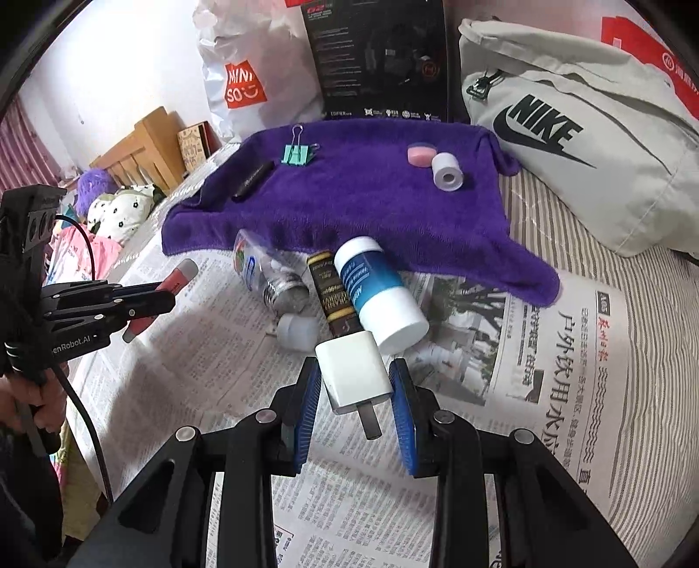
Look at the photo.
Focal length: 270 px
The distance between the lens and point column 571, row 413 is 119 millimeters.
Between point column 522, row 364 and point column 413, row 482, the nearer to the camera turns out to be point column 413, row 482.
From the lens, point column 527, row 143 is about 217 millimeters away.
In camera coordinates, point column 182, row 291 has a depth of 233 millimeters.
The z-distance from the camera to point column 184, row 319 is 211 millimeters.
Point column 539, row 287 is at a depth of 156 millimeters.
